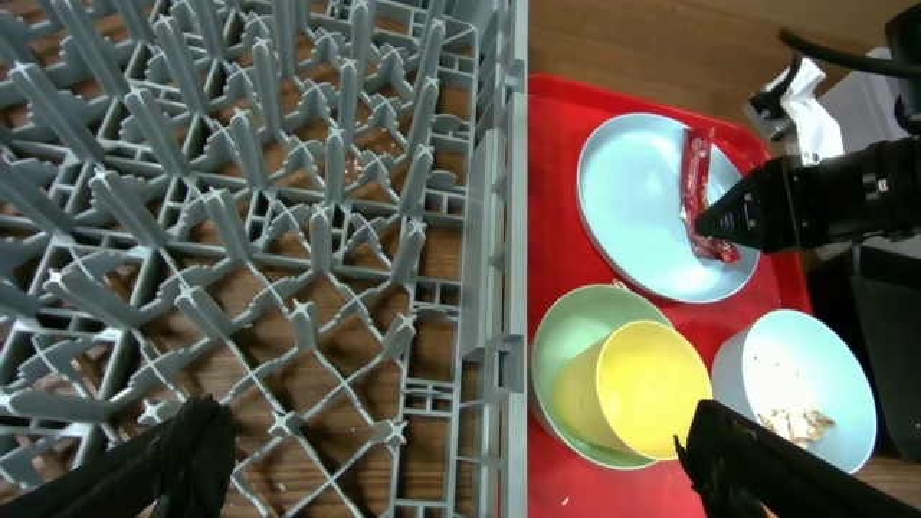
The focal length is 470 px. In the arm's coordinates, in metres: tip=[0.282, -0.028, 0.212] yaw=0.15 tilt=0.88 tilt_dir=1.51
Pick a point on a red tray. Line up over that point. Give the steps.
Red tray: at (570, 107)
Spot straight below the gripper: (375, 443)
Offset right in the image ≈ 0.162 m
Offset up in the image ≈ 0.302 m
Image right, in the arm's axes = (cos(yaw), sin(yaw)) = (cos(0.15), sin(0.15)) = (0.989, 0.149)
Image up, in the arm's axes = (-sin(yaw), cos(yaw)) = (-0.149, 0.989)
Move = offset right × image right + offset up × image up = 0.162 × (0.989, 0.149) + 0.302 × (-0.149, 0.989) = (0.115, 0.323) m
Target = tip + move = (0.282, -0.028) + (0.115, 0.323) = (0.397, 0.295) m
Length of the move = √(0.115² + 0.323²) = 0.343 m
Lined up already (within 0.02 m)? 0.343 ≥ 0.02, so no
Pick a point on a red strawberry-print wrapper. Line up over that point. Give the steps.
Red strawberry-print wrapper: at (711, 249)
Spot straight below the gripper: (375, 443)
Offset right in the image ≈ 0.284 m
Offset up in the image ≈ 0.164 m
Image right, in the arm's axes = (cos(yaw), sin(yaw)) = (cos(0.15), sin(0.15)) = (0.989, 0.149)
Image up, in the arm's axes = (-sin(yaw), cos(yaw)) = (-0.149, 0.989)
Move = offset right × image right + offset up × image up = 0.284 × (0.989, 0.149) + 0.164 × (-0.149, 0.989) = (0.256, 0.205) m
Target = tip + move = (0.282, -0.028) + (0.256, 0.205) = (0.538, 0.177) m
Length of the move = √(0.256² + 0.205²) = 0.328 m
Lined up already (within 0.02 m)? 0.328 ≥ 0.02, so no
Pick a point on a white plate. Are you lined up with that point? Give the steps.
White plate: at (628, 187)
Spot straight below the gripper: (375, 443)
Offset right in the image ≈ 0.209 m
Offset up in the image ≈ 0.219 m
Image right, in the arm's axes = (cos(yaw), sin(yaw)) = (cos(0.15), sin(0.15)) = (0.989, 0.149)
Image up, in the arm's axes = (-sin(yaw), cos(yaw)) = (-0.149, 0.989)
Move = offset right × image right + offset up × image up = 0.209 × (0.989, 0.149) + 0.219 × (-0.149, 0.989) = (0.174, 0.248) m
Target = tip + move = (0.282, -0.028) + (0.174, 0.248) = (0.456, 0.220) m
Length of the move = √(0.174² + 0.248²) = 0.303 m
Lined up (within 0.02 m)? 0.303 ≥ 0.02, so no
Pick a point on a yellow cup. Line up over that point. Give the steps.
Yellow cup: at (631, 387)
Spot straight below the gripper: (375, 443)
Offset right in the image ≈ 0.170 m
Offset up in the image ≈ 0.038 m
Image right, in the arm's axes = (cos(yaw), sin(yaw)) = (cos(0.15), sin(0.15)) = (0.989, 0.149)
Image up, in the arm's axes = (-sin(yaw), cos(yaw)) = (-0.149, 0.989)
Move = offset right × image right + offset up × image up = 0.170 × (0.989, 0.149) + 0.038 × (-0.149, 0.989) = (0.162, 0.063) m
Target = tip + move = (0.282, -0.028) + (0.162, 0.063) = (0.444, 0.035) m
Length of the move = √(0.162² + 0.063²) = 0.174 m
Lined up already (within 0.02 m)? 0.174 ≥ 0.02, so no
